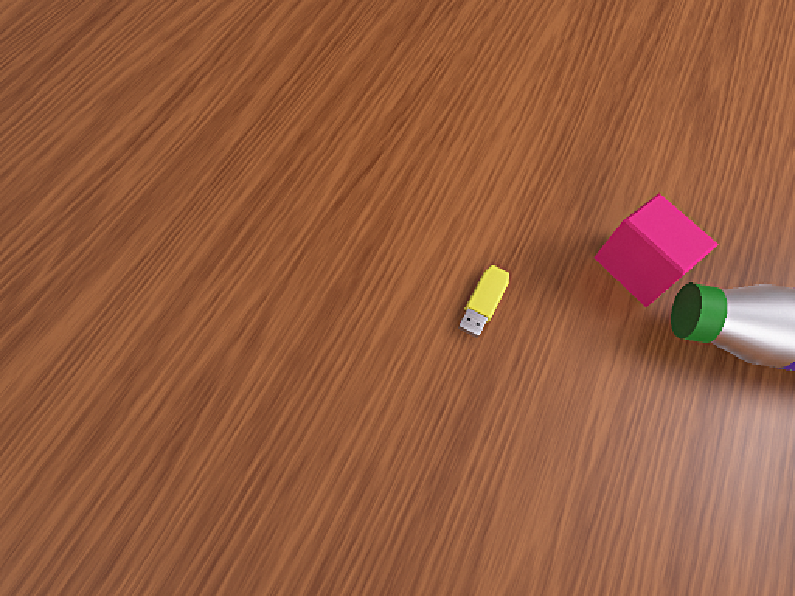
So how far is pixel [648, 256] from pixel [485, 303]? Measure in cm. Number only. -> 9
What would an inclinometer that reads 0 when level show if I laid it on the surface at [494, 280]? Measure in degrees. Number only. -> 2
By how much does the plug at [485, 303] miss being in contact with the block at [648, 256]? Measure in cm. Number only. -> 6
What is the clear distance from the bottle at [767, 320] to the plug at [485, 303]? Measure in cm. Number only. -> 9
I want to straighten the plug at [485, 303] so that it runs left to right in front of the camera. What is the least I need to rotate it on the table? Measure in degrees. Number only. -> 62
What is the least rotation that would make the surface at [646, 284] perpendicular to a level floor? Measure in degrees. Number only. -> 0
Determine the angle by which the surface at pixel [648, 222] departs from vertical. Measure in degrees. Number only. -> 90
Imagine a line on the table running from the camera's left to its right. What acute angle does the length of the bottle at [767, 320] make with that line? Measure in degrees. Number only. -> 9
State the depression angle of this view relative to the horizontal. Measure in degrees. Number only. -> 63
